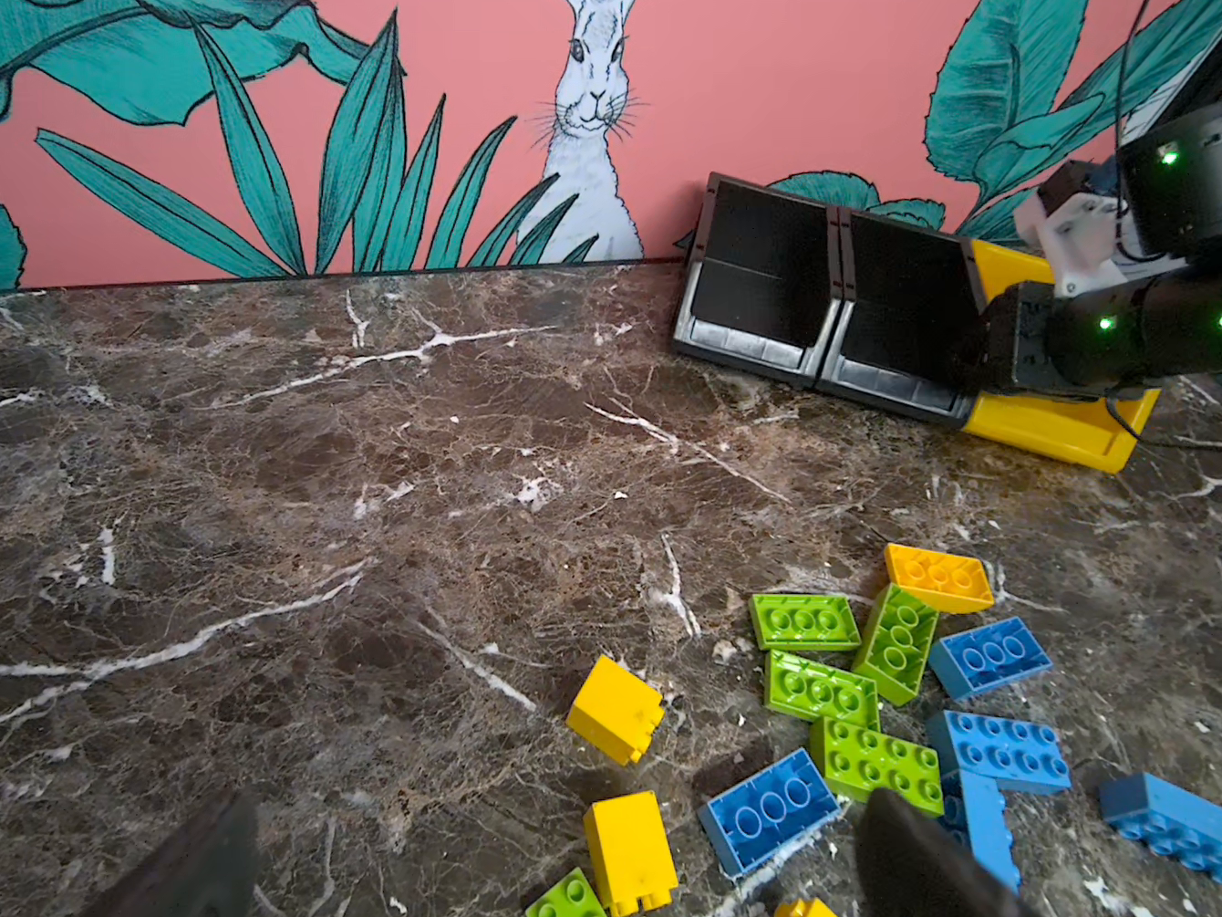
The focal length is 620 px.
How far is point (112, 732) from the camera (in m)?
0.318
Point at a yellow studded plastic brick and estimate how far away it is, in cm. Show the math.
Location: (618, 705)
Edge pixels: (581, 688), (652, 737)
Size in the image = sqrt((652 - 581)^2 + (737 - 688)^2) = 86 px
Physical size ≈ 4.3 cm
Depth = focal length * physical size / size in the image = 620 * 4.3 / 86 = 31.0 cm
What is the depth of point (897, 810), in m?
0.086
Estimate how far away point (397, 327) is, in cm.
52.1
